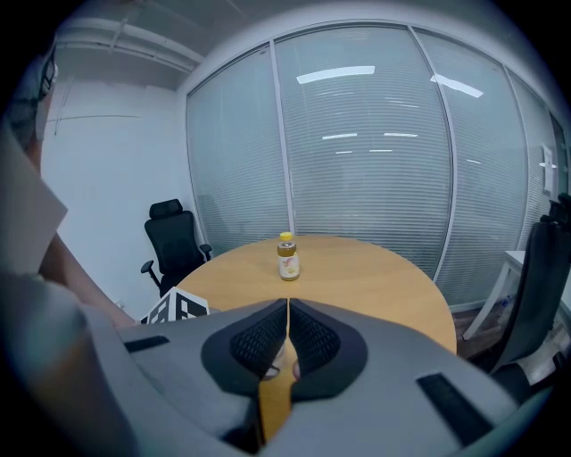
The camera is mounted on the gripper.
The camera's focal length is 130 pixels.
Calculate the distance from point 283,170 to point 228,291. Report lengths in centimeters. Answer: 77.6 centimeters or so.
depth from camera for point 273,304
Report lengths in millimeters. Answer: Around 94 millimeters.
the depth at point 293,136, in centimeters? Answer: Maybe 76.5 centimeters.
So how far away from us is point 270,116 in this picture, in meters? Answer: Looks like 0.759 meters.
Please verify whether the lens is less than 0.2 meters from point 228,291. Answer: no
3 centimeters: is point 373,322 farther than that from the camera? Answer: yes
